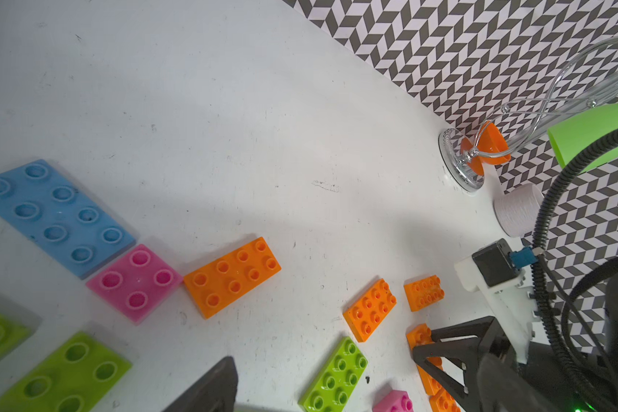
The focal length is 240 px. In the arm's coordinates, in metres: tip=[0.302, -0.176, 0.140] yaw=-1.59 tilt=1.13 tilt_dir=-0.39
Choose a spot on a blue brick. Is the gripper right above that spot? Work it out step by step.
Blue brick: pixel (54, 215)
Spot straight below the gripper: (242, 365)
Gap right in the picture ~ -0.125 m
Gap up in the picture ~ 0.070 m
Picture right, in the arm's axes = (cos(yaw), sin(yaw)) = (cos(-1.59), sin(-1.59)) = (-0.019, -1.000)
Picture up, in the arm's axes = (-sin(yaw), cos(yaw)) = (1.000, -0.019)
Move = gap right * picture right + gap up * picture up = -0.125 * (-0.019, -1.000) + 0.070 * (1.000, -0.019) = (0.072, 0.124) m
Target = tip + move = (0.302, -0.176) + (0.072, 0.124) = (0.374, -0.052) m
Length of the move = sqrt(0.072**2 + 0.124**2) = 0.143 m
Lined up (within 0.02 m)? 0.143 >= 0.02, so no
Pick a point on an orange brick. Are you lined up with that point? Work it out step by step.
Orange brick: pixel (233, 277)
Spot straight below the gripper: (242, 365)
Gap right in the picture ~ -0.021 m
Gap up in the picture ~ 0.054 m
Picture right, in the arm's axes = (cos(yaw), sin(yaw)) = (cos(-1.59), sin(-1.59)) = (-0.019, -1.000)
Picture up, in the arm's axes = (-sin(yaw), cos(yaw)) = (1.000, -0.019)
Move = gap right * picture right + gap up * picture up = -0.021 * (-0.019, -1.000) + 0.054 * (1.000, -0.019) = (0.054, 0.020) m
Target = tip + move = (0.302, -0.176) + (0.054, 0.020) = (0.356, -0.156) m
Length of the move = sqrt(0.054**2 + 0.020**2) = 0.058 m
Lined up (within 0.02 m)? 0.058 >= 0.02, so no
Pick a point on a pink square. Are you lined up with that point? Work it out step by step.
Pink square: pixel (135, 281)
Spot straight below the gripper: (242, 365)
Gap right in the picture ~ -0.077 m
Gap up in the picture ~ 0.040 m
Picture right, in the arm's axes = (cos(yaw), sin(yaw)) = (cos(-1.59), sin(-1.59)) = (-0.019, -1.000)
Picture up, in the arm's axes = (-sin(yaw), cos(yaw)) = (1.000, -0.019)
Move = gap right * picture right + gap up * picture up = -0.077 * (-0.019, -1.000) + 0.040 * (1.000, -0.019) = (0.041, 0.076) m
Target = tip + move = (0.302, -0.176) + (0.041, 0.076) = (0.343, -0.100) m
Length of the move = sqrt(0.041**2 + 0.076**2) = 0.086 m
Lined up (within 0.02 m)? 0.086 >= 0.02, so no
